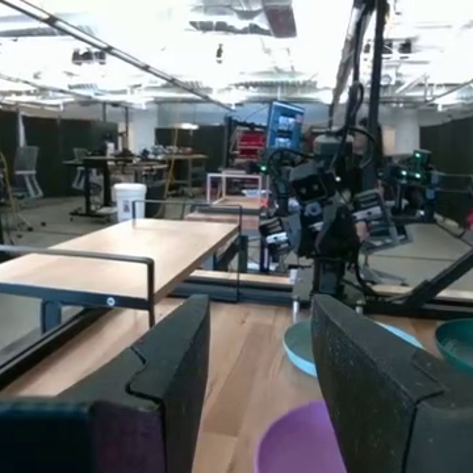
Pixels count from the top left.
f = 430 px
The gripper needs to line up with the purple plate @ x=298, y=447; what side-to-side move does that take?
Best guess: 5.4 cm right.
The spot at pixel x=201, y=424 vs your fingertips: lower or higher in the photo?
The spot at pixel x=201, y=424 is lower in the photo.
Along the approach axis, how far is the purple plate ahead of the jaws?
That'd be 20.1 cm.
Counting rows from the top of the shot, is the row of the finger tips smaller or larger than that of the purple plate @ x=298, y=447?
The row number is smaller for the finger tips.
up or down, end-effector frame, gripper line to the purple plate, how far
You need 25.3 cm down.
